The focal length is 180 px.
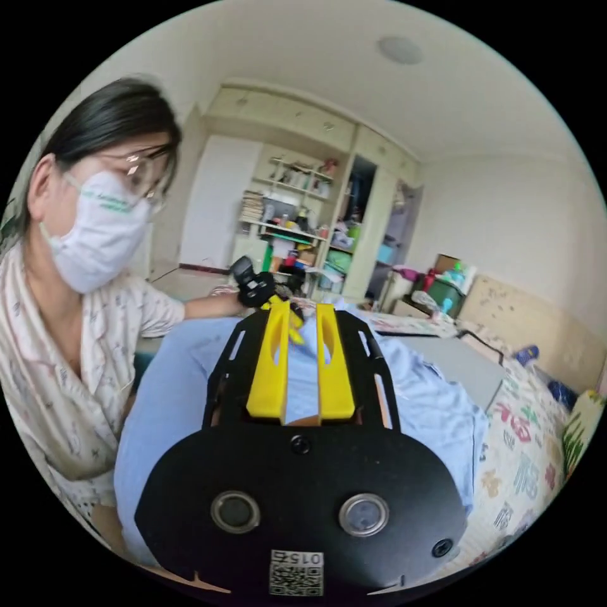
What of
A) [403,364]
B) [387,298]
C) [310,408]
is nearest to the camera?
[310,408]

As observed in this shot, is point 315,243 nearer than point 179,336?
No

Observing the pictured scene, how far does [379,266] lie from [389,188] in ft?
5.207

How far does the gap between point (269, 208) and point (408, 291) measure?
2.614m

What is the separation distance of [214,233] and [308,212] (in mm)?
1799

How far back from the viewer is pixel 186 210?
2639 mm

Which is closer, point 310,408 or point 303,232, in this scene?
point 310,408

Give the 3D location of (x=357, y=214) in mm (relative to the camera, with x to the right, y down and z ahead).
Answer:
(1018, -1712, 2940)

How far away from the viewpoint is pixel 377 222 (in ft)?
9.527

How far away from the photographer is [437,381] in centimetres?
47.8

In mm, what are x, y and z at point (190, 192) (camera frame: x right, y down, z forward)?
(-2067, -2107, 2499)

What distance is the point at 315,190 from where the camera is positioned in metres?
2.970

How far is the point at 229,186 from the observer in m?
2.666

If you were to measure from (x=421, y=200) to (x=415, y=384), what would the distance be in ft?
12.345

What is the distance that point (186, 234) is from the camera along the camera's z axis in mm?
2798

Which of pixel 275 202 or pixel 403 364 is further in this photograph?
pixel 275 202

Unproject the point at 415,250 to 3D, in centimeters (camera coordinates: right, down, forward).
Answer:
(210.1, -106.2, 284.0)

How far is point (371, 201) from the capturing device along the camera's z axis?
2730mm

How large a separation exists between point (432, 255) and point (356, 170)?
2.134 metres

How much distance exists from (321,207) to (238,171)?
1.725 m

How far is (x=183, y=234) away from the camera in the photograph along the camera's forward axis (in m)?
2.786

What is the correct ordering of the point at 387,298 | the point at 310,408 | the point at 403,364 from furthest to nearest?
the point at 387,298 → the point at 403,364 → the point at 310,408

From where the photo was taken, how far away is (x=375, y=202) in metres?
2.747
